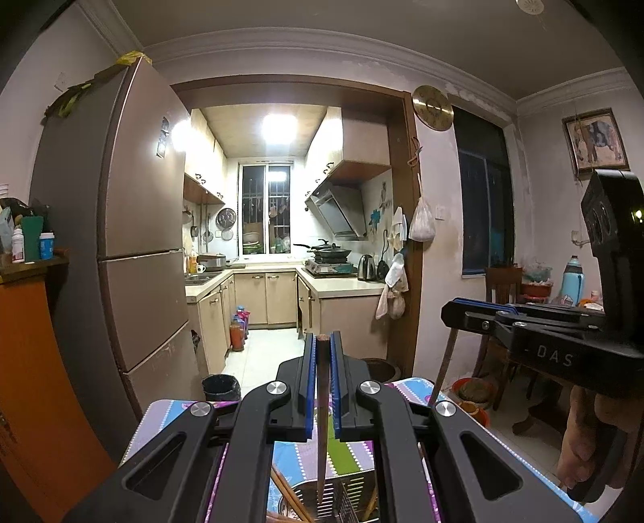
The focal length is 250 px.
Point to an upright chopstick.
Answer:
(320, 423)

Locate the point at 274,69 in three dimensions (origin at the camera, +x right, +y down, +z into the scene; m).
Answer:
(-0.278, -1.215, 1.079)

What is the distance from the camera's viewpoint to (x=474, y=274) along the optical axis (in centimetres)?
156.1

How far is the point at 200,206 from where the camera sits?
9.706 feet

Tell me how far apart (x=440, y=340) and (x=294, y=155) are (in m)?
2.938

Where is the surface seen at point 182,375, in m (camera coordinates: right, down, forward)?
(-0.620, 0.455, 0.922)

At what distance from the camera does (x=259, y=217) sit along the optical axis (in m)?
3.396

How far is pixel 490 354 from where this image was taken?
153.7cm

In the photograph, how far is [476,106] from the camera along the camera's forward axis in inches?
54.58

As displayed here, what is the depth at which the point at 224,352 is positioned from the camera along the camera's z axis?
2.069 metres

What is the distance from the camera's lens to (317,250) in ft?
7.404

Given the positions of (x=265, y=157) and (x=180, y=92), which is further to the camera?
(x=265, y=157)

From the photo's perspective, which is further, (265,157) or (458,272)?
(265,157)

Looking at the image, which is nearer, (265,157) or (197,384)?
(197,384)

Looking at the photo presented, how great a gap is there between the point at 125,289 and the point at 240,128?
2.275 metres

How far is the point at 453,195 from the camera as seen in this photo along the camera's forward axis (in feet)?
4.606

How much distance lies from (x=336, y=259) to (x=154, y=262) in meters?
1.648

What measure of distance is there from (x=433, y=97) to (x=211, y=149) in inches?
83.62
